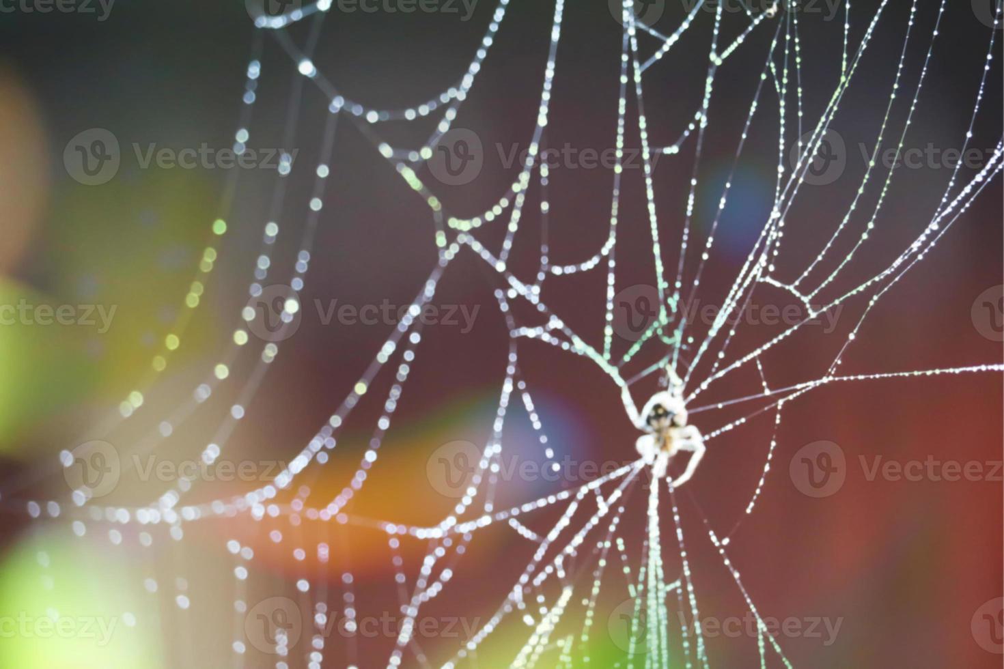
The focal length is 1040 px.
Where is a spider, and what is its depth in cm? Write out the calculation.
Location: (668, 432)
Endpoints: (668, 368), (675, 487)
Apparent span = sqrt((675 - 668)^2 + (487 - 368)^2) = 119 px
Actual span ≈ 1.4 cm
Depth = focal length * actual span / apparent span = 1040 * 1.4 / 119 = 12.2 cm
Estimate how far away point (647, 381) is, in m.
0.13
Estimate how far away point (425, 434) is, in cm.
12.4
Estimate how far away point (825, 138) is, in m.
0.14
